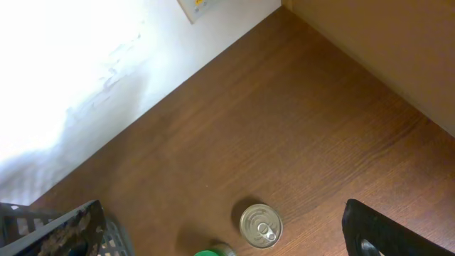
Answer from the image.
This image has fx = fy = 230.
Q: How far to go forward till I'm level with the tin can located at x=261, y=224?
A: The remaining forward travel before the fingers are even with the tin can located at x=261, y=224 is 9.1 inches.
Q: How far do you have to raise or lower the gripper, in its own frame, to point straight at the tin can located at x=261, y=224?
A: The gripper's vertical error to the tin can located at x=261, y=224, expressed in its own frame, is 10.2 inches down.
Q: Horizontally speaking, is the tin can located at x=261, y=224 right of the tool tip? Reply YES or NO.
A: YES.
